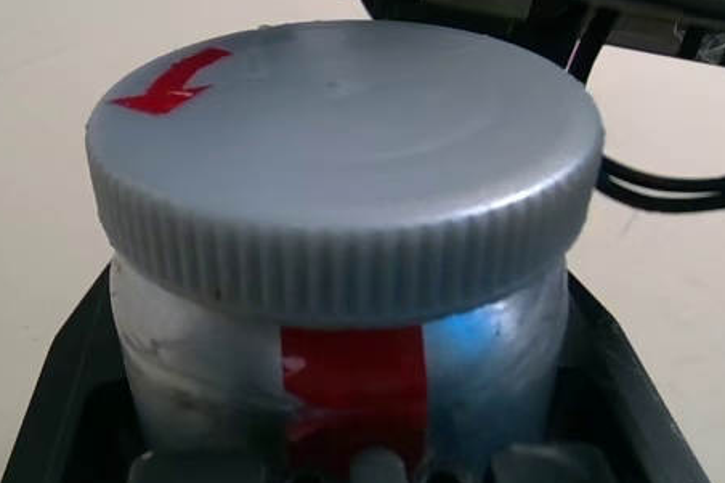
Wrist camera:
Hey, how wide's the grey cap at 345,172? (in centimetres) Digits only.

5.7

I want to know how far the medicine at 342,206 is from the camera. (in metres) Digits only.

0.062

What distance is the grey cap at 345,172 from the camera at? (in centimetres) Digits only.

6.6

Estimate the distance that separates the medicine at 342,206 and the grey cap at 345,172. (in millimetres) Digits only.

6

